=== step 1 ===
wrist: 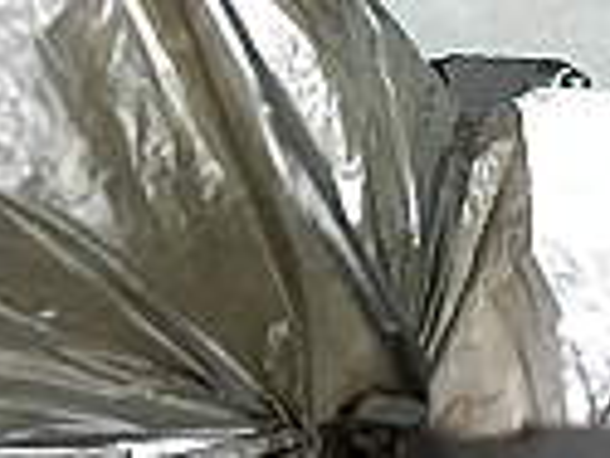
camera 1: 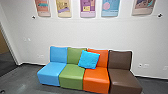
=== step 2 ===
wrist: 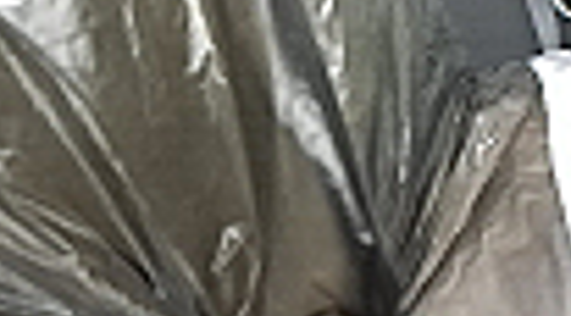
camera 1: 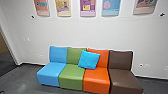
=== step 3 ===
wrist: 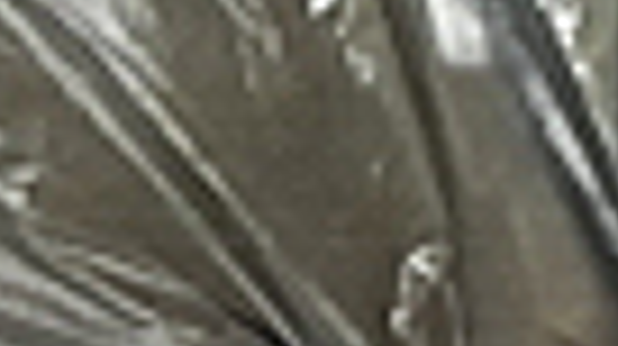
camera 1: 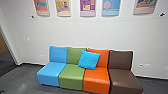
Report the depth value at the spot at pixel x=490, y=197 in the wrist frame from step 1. 15.2 centimeters
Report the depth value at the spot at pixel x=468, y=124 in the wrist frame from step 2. 14.8 centimeters
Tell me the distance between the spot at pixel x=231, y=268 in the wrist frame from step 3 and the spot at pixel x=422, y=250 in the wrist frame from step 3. 3.3 centimeters
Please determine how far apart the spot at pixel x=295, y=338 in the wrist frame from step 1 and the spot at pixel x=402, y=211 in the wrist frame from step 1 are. 4.9 centimeters
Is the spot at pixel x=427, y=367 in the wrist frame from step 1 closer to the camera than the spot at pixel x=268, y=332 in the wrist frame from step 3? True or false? true
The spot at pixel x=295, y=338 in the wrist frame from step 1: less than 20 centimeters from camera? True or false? true
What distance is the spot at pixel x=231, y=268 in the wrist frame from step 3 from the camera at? 14.6 centimeters
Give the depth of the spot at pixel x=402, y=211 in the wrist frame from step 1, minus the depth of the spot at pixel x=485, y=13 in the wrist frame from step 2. -43.0 centimeters
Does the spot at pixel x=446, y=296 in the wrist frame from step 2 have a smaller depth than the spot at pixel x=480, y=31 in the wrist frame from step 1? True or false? true
